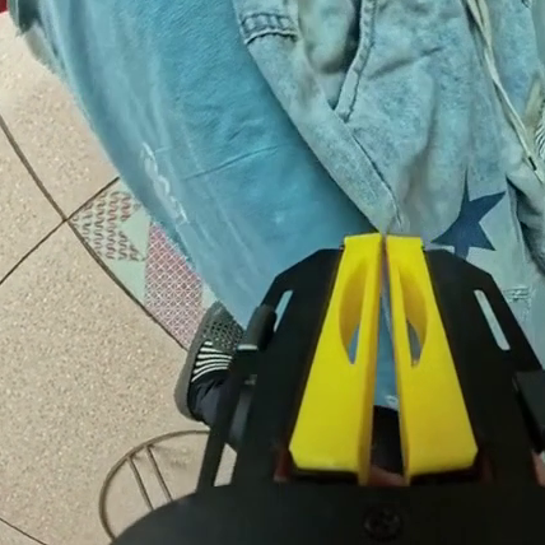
1. Could you check which is nearer to the camera, the spot at pixel <113, 406> or the spot at pixel <521, 22>?
A: the spot at pixel <113, 406> B: the spot at pixel <521, 22>
B
2. Could you check which is nearer to the camera, the spot at pixel <168, 116> or the spot at pixel <171, 474>?
A: the spot at pixel <168, 116> B: the spot at pixel <171, 474>
A
3. Could you check which is nearer to the camera, the spot at pixel <483, 136> or the spot at pixel <494, 243>?
A: the spot at pixel <483, 136> B: the spot at pixel <494, 243>
A
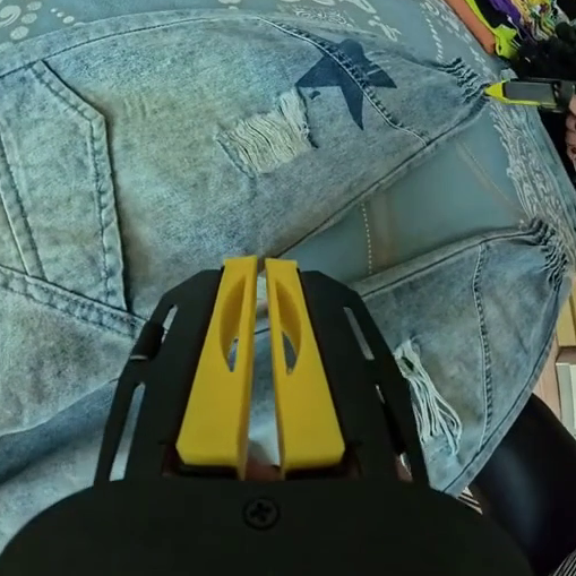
4. Could you check which is nearer to the camera, the spot at pixel <386, 9> or the spot at pixel <174, 501>?
A: the spot at pixel <386, 9> B: the spot at pixel <174, 501>
B
5. Could you check which is nearer to the camera, the spot at pixel <74, 513> or the spot at pixel <369, 433>?
A: the spot at pixel <74, 513> B: the spot at pixel <369, 433>
A
6. Could you check which is nearer to the camera, the spot at pixel <91, 508> or the spot at pixel <362, 5>?
A: the spot at pixel <362, 5> B: the spot at pixel <91, 508>
B
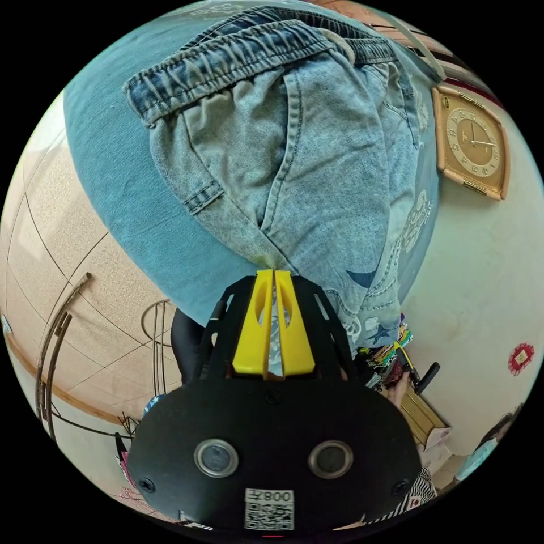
7. Could you check which is nearer to the camera, the spot at pixel <306, 399> or the spot at pixel <156, 317>?
A: the spot at pixel <156, 317> B: the spot at pixel <306, 399>
B
8. Could you check which is nearer to the camera, the spot at pixel <413, 259> or the spot at pixel <167, 318>?
A: the spot at pixel <167, 318> B: the spot at pixel <413, 259>
B
9. Could you check which is nearer to the camera, the spot at pixel <178, 285> or the spot at pixel <327, 362>?
A: the spot at pixel <327, 362> B: the spot at pixel <178, 285>
A
